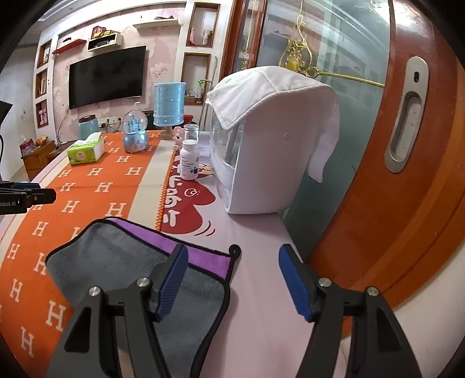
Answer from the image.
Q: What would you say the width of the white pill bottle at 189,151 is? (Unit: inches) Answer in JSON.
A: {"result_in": 1.8}
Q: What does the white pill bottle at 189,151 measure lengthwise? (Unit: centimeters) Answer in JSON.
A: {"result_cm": 10.8}
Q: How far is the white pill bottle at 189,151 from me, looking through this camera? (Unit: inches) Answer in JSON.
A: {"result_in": 16.6}
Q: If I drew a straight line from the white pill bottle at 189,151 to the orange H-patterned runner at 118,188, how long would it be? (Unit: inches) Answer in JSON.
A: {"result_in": 8.3}
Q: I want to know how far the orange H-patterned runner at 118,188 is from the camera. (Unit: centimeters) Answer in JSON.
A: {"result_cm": 39.3}
